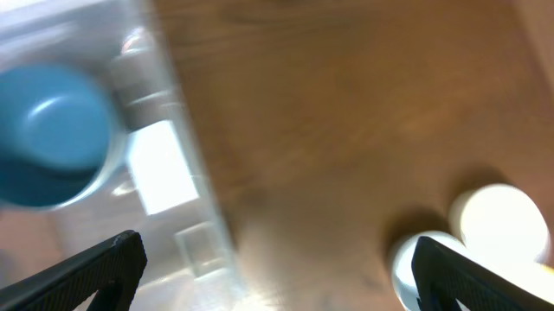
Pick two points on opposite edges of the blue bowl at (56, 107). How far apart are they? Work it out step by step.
Actual size ≈ 17.3 cm
Edge pixels: (57, 65), (57, 203)
Apparent size = 203 − 65 = 138 px
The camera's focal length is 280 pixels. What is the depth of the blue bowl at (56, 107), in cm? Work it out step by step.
Depth = focal length × actual size ÷ apparent size = 280 × 17.3 ÷ 138 = 35.1 cm
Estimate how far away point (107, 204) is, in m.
0.416
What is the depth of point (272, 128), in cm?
43.5
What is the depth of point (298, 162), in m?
0.433
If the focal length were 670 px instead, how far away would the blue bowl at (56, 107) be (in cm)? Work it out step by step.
Depth = focal length × actual size ÷ apparent size = 670 × 17.3 ÷ 138 = 84.0 cm
